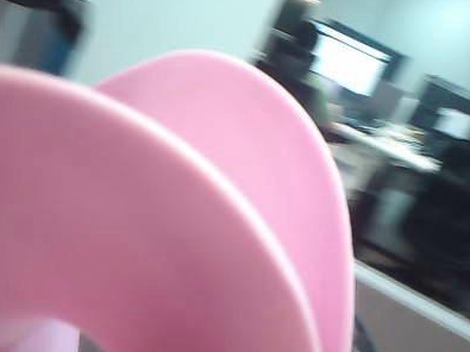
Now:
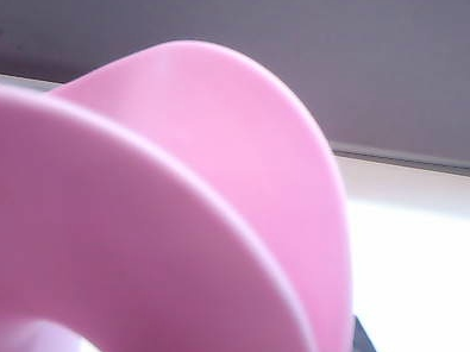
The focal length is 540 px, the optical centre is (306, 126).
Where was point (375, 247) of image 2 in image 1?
out of view
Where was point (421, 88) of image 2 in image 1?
out of view
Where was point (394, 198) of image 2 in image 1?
out of view
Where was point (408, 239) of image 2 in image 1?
out of view
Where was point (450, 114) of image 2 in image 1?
out of view
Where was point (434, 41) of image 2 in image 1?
out of view
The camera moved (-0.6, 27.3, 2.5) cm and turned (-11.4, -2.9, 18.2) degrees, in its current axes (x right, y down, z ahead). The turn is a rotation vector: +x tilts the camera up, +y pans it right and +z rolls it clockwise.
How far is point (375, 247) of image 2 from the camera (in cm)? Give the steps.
Same point in image 1: out of view, so can't triangulate
Depth by eye ≈ 48.8 cm
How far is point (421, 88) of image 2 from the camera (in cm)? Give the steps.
Same point in image 1: out of view, so can't triangulate
Depth by eye ≈ 58.0 cm
